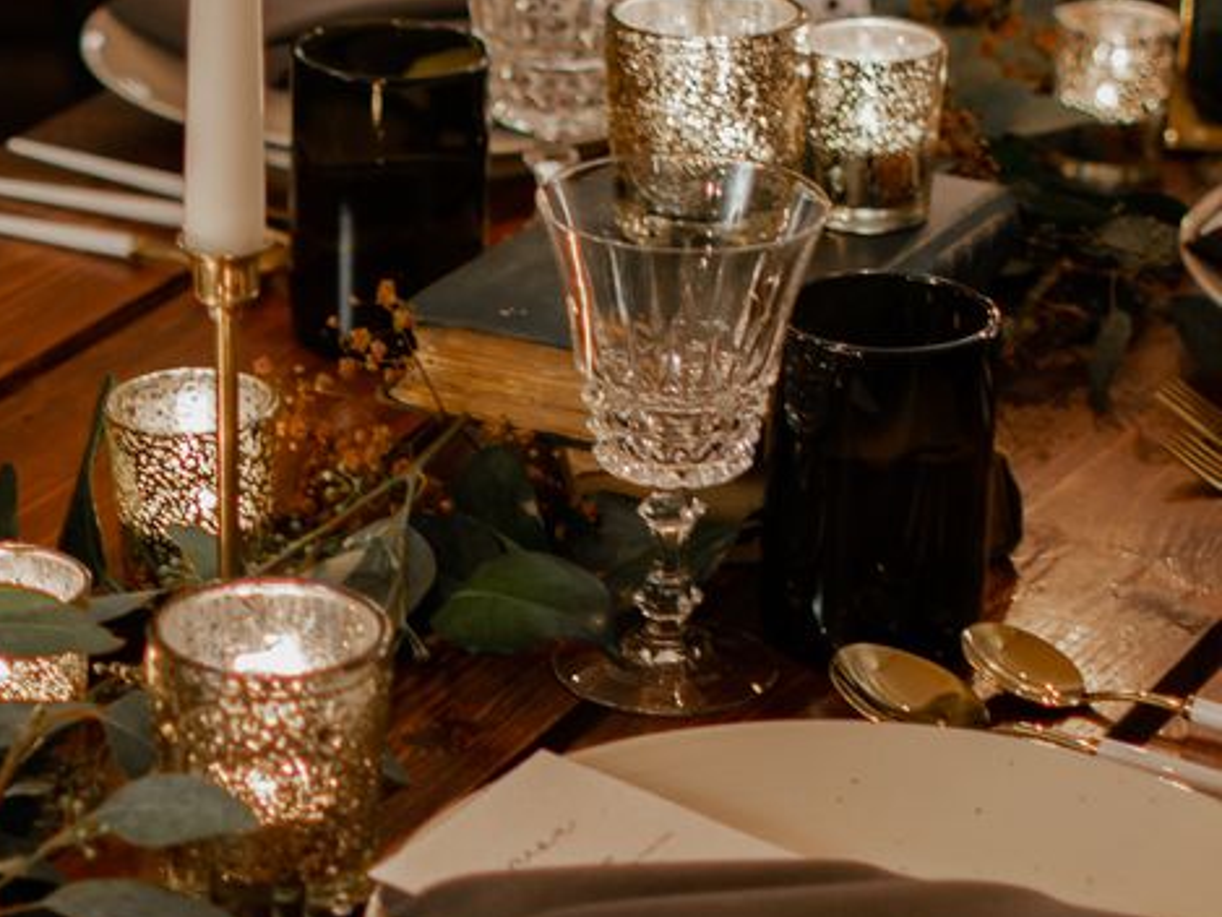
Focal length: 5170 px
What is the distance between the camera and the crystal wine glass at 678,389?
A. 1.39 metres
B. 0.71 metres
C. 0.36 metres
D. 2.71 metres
A
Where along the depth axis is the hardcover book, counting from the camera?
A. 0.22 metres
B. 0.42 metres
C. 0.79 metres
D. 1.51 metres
D
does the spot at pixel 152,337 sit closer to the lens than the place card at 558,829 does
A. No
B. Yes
A
